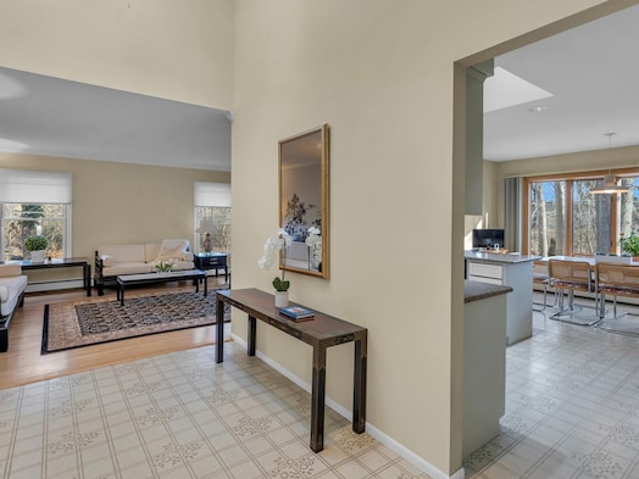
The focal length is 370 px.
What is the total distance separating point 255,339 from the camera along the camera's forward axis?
3.63 m

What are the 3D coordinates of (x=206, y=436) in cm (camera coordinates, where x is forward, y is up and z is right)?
(228, -121, -69)

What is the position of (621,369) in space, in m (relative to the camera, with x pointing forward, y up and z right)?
(3.40, -1.17, 2.71)

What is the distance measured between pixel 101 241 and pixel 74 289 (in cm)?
98

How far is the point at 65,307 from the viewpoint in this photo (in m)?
5.40

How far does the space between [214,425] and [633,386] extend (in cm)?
328

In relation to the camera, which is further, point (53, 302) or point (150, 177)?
point (150, 177)

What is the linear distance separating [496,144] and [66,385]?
21.3ft

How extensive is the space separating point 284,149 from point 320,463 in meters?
2.24

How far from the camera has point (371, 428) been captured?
232 cm

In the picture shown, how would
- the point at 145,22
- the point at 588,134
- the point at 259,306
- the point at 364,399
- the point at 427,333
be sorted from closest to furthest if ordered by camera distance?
the point at 427,333 → the point at 364,399 → the point at 259,306 → the point at 145,22 → the point at 588,134

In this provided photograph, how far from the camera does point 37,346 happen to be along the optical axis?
149 inches

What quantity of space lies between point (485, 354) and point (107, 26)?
398cm

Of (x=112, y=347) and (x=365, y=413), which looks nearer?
(x=365, y=413)

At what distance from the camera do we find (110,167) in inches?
278

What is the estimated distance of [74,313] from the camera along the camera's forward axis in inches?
200

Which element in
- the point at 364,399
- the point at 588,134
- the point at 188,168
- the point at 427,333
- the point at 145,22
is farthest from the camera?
the point at 188,168

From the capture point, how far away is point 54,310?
17.2ft

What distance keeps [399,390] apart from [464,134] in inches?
56.9

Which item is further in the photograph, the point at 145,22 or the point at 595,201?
the point at 595,201

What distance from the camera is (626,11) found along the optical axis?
221 cm

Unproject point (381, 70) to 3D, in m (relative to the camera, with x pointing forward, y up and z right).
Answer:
(2.18, 1.01, 0.37)

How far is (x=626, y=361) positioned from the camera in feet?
11.8
